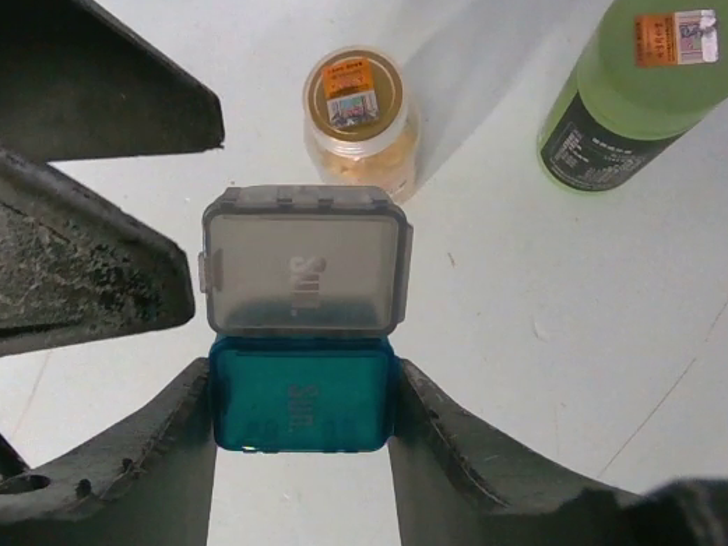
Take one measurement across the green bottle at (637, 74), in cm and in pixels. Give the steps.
Real size ≈ 4.8 cm
Opposite edges: (597, 28), (687, 132)
Size in the image = √((687 - 597)² + (132 - 28)²) = 138 px
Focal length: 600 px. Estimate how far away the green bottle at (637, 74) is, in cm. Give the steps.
Distance from the camera = focal length × real size / size in the image = 600 × 4.8 / 138 = 20.9 cm
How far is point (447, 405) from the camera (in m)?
0.110
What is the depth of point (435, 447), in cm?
9.4
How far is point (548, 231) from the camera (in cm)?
29.9
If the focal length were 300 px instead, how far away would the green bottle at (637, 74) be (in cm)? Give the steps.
Distance from the camera = focal length × real size / size in the image = 300 × 4.8 / 138 = 10.4 cm
